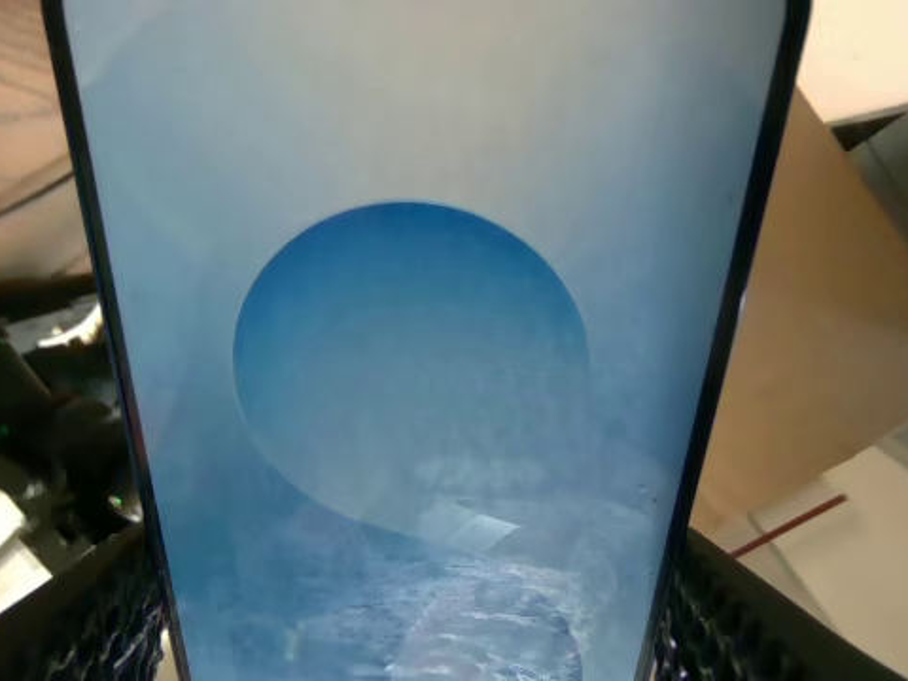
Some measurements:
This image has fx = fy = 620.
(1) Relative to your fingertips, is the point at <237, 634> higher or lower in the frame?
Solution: The point at <237, 634> is lower in the frame.
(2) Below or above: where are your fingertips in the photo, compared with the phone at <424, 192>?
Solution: The fingertips appear below the phone at <424, 192> in the photo.
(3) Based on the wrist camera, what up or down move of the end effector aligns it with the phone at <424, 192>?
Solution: Estimate: 5.6 cm up.
